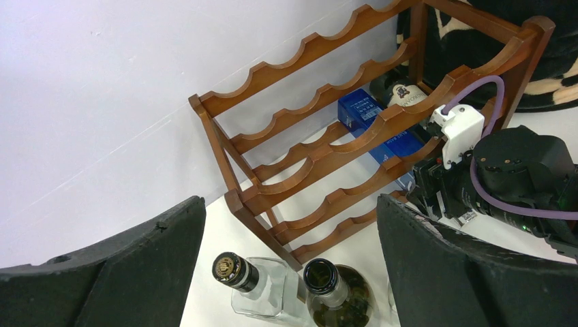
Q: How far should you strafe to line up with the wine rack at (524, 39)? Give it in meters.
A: right 0.274
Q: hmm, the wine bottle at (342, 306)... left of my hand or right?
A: right
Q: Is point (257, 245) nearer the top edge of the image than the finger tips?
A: no
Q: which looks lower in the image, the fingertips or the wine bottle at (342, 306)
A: the wine bottle at (342, 306)
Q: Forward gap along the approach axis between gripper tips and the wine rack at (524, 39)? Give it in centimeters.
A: 24.9
